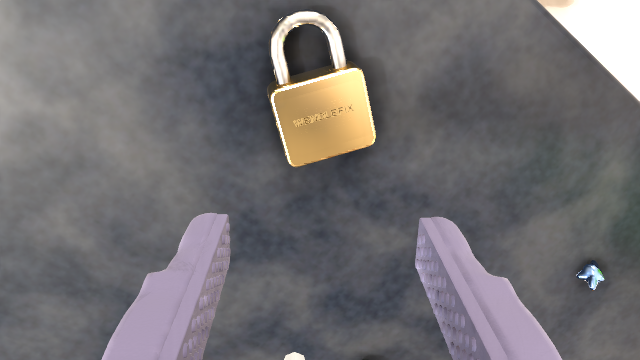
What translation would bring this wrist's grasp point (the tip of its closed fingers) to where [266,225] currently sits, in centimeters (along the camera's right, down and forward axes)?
(-2.7, 0.3, 8.6)

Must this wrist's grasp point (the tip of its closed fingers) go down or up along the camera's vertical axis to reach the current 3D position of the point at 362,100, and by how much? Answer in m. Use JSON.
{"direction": "up", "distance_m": 0.052}

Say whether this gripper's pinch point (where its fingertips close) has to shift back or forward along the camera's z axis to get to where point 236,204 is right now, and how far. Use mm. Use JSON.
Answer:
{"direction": "forward", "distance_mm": 78}

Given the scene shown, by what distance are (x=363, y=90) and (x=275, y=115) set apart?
3.8cm

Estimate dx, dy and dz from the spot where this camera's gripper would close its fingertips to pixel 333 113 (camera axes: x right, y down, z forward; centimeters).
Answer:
(0.4, -4.6, 5.3)

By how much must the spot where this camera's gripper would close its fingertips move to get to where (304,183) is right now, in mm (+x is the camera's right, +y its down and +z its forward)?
(-8, -17, 80)

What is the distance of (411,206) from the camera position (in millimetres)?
263

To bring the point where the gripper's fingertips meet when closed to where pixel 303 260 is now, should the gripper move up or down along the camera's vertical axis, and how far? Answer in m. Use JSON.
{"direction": "down", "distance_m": 0.021}

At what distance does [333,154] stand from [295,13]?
60 millimetres

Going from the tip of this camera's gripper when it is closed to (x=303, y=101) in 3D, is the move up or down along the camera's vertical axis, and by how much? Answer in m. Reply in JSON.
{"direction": "up", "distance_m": 0.051}

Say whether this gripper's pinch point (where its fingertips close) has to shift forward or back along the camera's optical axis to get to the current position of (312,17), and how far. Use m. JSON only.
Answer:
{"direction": "forward", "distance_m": 0.040}

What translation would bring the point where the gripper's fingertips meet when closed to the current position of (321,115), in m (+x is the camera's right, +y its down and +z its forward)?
(-0.001, -0.046, 0.052)

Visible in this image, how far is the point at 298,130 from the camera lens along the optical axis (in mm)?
221

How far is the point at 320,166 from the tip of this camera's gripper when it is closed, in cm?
8.2

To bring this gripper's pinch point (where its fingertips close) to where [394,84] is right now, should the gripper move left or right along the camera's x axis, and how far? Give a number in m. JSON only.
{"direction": "right", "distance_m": 0.032}

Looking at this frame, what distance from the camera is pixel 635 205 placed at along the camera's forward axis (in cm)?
28.8

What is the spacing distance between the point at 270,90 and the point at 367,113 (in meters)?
0.042

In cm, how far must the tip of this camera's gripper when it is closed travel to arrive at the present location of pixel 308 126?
6.8

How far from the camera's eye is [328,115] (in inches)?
8.68

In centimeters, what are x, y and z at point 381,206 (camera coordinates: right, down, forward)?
(3.0, 1.3, 26.0)
